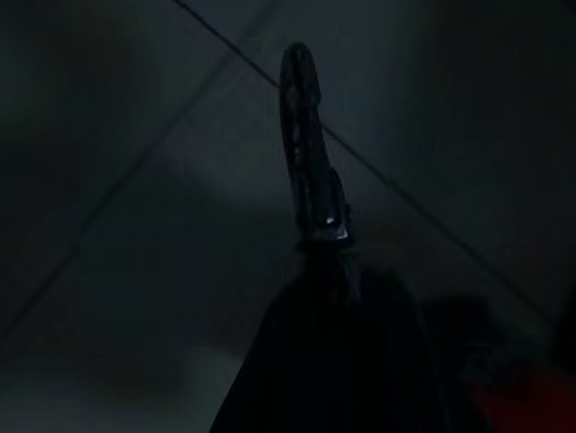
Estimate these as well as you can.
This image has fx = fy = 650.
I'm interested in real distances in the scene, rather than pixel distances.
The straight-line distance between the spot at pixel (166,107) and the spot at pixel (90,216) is 0.121 m.
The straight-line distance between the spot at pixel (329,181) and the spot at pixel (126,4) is 0.541 m.
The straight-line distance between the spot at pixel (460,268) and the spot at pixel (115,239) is 0.324 m.
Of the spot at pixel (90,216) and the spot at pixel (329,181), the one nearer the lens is the spot at pixel (329,181).
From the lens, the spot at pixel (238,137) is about 0.593 m away.
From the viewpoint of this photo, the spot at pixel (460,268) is 0.610 m away.
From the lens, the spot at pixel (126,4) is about 0.578 m away.
